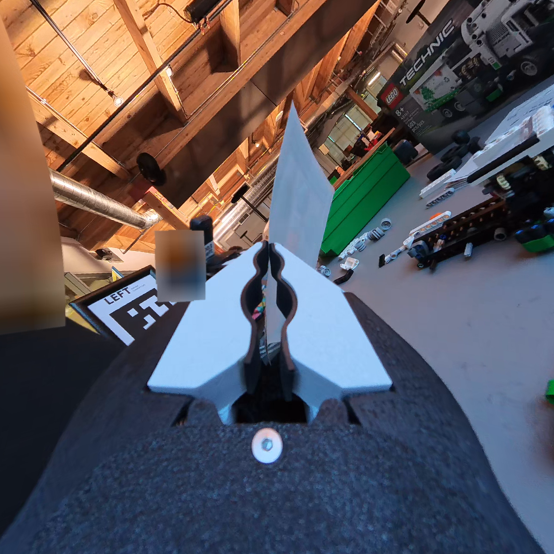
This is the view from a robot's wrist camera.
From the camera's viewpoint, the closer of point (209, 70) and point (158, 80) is point (158, 80).
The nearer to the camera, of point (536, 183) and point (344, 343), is point (344, 343).
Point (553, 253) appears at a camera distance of 16.5 cm.
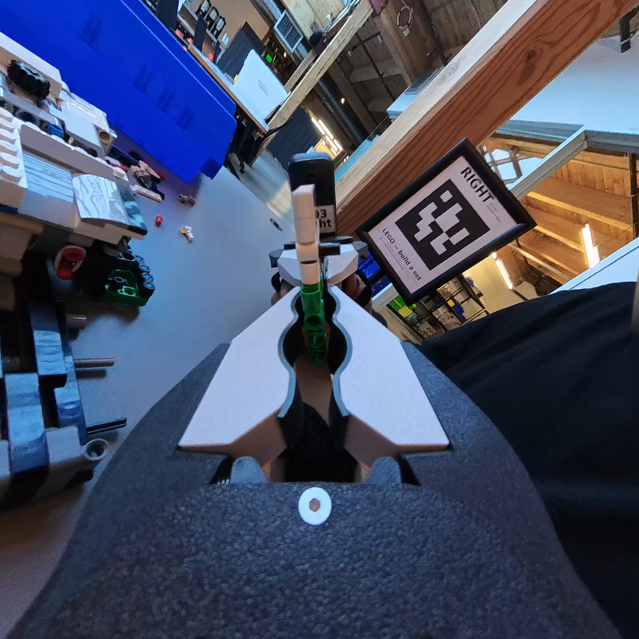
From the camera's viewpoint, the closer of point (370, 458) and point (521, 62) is point (370, 458).
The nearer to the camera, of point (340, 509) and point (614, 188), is point (340, 509).
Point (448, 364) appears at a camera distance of 39.3 cm.
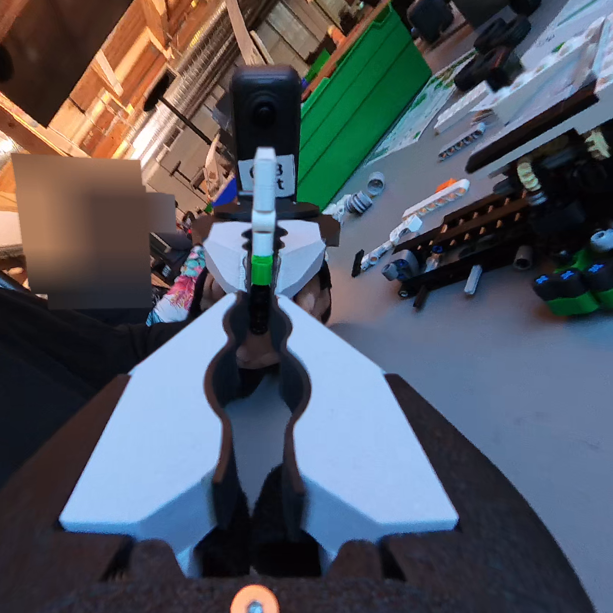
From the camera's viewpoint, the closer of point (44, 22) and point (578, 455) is point (578, 455).
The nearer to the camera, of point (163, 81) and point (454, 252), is point (454, 252).
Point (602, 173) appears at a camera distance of 14.0 cm.
